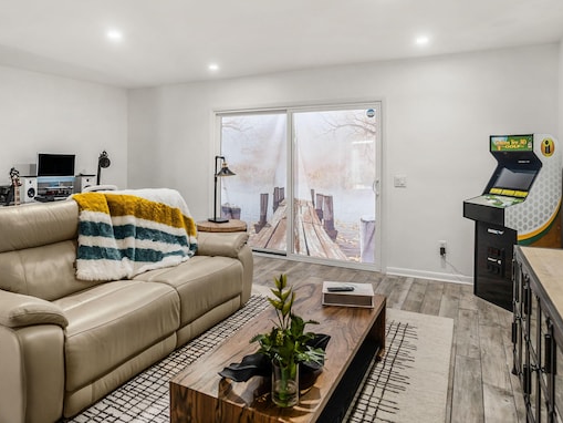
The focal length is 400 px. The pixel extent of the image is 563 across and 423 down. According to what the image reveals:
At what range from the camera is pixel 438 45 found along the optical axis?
4.08 m

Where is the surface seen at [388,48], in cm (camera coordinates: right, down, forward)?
(110, -168, 416)

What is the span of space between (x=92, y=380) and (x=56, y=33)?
10.7ft

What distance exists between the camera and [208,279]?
2784 millimetres

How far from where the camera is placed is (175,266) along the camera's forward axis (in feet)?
9.55

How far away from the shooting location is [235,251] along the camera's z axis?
127 inches

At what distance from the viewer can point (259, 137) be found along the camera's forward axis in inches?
217

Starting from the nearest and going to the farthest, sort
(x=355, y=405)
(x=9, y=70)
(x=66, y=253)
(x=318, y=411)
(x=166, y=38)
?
(x=318, y=411) → (x=355, y=405) → (x=66, y=253) → (x=166, y=38) → (x=9, y=70)

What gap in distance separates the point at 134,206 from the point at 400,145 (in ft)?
10.1

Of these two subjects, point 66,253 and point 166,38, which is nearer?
point 66,253

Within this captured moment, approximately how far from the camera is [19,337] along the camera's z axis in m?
1.59

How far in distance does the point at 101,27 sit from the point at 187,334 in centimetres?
281

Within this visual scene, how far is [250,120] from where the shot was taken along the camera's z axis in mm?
5542

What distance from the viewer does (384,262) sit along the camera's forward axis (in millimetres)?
4730

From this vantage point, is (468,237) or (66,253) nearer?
(66,253)

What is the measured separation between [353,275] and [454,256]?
1.09m

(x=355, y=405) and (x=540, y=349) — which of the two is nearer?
(x=540, y=349)

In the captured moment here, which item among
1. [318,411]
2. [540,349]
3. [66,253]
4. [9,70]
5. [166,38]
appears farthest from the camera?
[9,70]

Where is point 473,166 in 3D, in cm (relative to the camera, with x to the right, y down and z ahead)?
(201, -47, 430)

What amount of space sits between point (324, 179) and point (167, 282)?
299cm

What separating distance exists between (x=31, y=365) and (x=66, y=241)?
1.04 meters

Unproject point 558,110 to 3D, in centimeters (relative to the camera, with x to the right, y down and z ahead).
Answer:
(264, -97, 397)

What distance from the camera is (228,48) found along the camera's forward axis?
4.15 m
